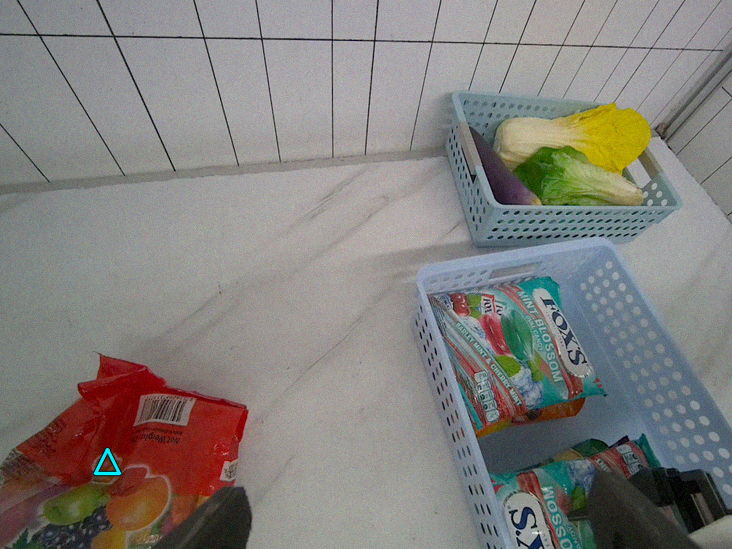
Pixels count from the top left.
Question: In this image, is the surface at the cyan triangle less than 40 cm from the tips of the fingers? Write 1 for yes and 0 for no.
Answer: 1

